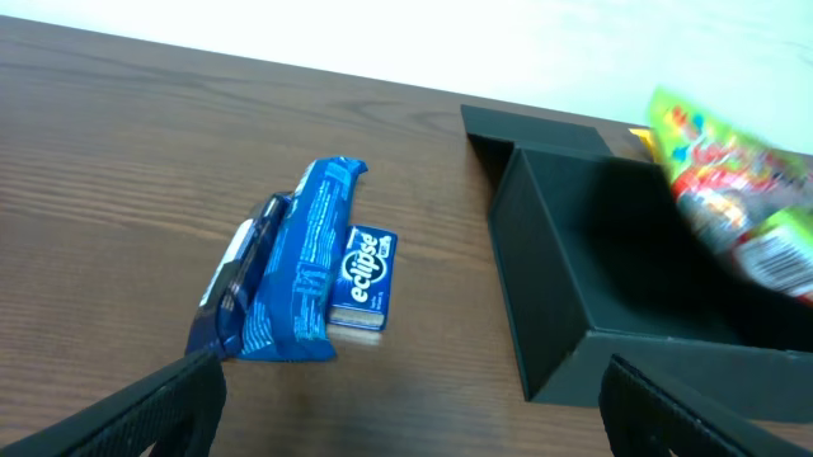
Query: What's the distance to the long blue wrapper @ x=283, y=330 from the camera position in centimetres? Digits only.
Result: 23.3
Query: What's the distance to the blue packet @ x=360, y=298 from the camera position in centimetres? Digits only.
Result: 26.8
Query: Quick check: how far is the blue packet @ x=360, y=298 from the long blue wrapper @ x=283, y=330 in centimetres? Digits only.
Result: 5.4
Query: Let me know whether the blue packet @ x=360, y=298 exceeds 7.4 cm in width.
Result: no
